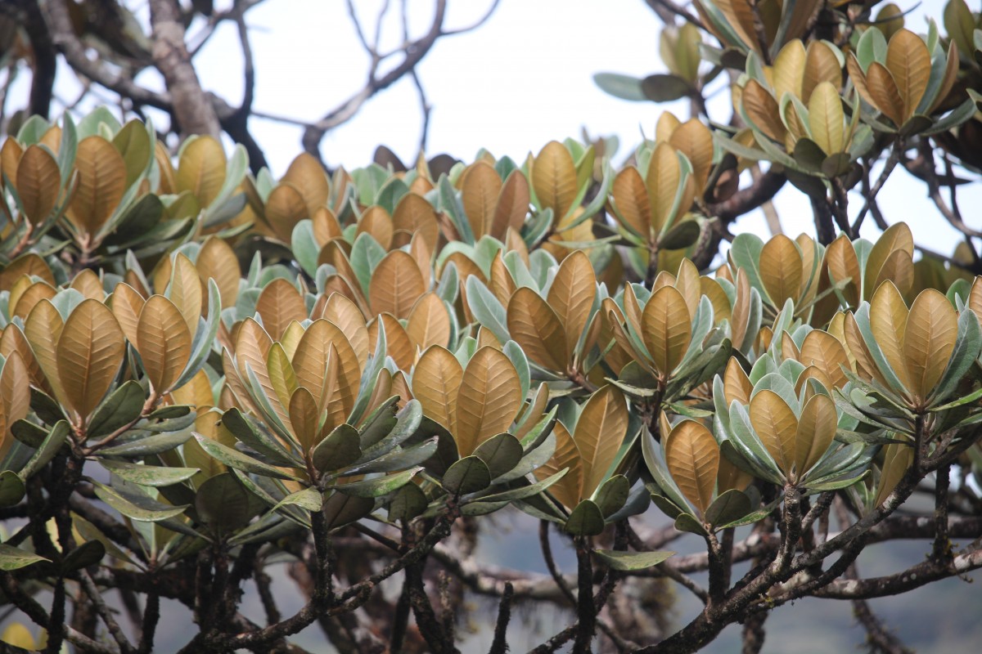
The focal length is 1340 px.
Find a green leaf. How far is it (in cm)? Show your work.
Location: (240, 460)
Edges: (195, 437), (299, 481)
Size in pixels = √((299 - 195)² + (481 - 437)²) = 113 px
Physical size ≈ 9.1 cm
Distance from the camera = focal length × physical size / size in pixels = 1340 × 9.1 / 113 = 107.9 cm
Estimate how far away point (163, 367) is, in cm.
116.6
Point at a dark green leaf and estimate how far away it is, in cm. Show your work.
Location: (632, 559)
Edges: (593, 552), (673, 554)
Size in pixels = √((673 - 593)² + (554 - 552)²) = 80 px
Physical size ≈ 6.9 cm
Distance from the camera = focal length × physical size / size in pixels = 1340 × 6.9 / 80 = 115.6 cm
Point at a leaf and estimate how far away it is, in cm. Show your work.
Location: (89, 356)
Edges: (82, 418), (95, 301)
Size in pixels = √((95 - 82)² + (418 - 301)²) = 118 px
Physical size ≈ 10.0 cm
Distance from the camera = focal length × physical size / size in pixels = 1340 × 10.0 / 118 = 113.6 cm
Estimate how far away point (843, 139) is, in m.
1.472
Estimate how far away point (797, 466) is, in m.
1.107
